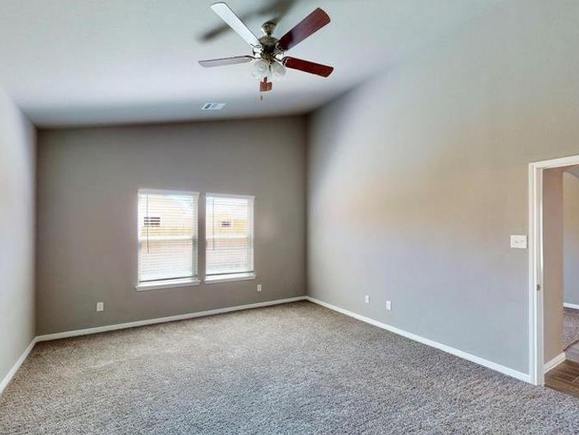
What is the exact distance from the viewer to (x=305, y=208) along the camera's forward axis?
6.15 m

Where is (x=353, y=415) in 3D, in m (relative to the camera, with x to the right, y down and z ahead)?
(0.47, 1.46, 2.44)

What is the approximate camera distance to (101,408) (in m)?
2.49

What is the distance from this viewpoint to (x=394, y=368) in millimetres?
3258

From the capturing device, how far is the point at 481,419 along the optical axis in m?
2.40

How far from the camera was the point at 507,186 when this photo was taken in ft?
10.6

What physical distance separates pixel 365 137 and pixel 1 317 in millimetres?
4607

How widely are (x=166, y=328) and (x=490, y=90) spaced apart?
468 centimetres

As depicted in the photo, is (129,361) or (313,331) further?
(313,331)

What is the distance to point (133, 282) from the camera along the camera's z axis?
455 centimetres

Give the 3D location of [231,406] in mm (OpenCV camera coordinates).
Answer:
(-457, 1473, 2561)

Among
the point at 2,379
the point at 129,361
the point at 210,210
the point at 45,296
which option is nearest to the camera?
the point at 2,379

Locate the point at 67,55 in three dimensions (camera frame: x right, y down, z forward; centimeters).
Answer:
(-160, -115, 240)

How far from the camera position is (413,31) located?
138 inches

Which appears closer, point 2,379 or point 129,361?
point 2,379

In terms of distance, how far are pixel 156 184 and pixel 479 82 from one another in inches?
161

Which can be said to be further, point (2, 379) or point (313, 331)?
point (313, 331)

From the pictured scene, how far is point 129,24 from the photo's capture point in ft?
7.20

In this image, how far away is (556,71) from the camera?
2.90 meters

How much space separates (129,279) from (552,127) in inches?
196

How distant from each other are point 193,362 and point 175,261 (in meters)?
1.93

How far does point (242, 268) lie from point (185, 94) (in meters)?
2.92

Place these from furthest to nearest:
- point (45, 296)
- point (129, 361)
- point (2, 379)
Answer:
point (45, 296), point (129, 361), point (2, 379)
